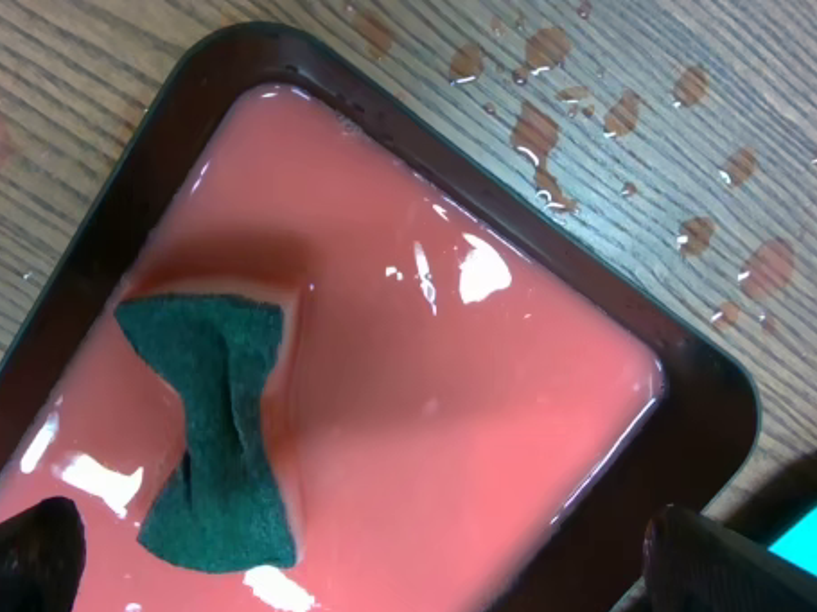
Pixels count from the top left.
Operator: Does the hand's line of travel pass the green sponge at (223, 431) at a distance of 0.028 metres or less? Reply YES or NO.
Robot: NO
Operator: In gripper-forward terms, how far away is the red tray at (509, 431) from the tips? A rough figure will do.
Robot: 0.10 metres forward.
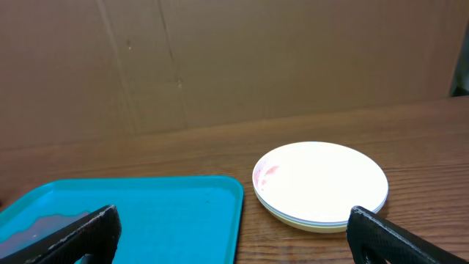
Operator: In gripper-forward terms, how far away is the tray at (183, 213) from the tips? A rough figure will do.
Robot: 0.20 metres forward.
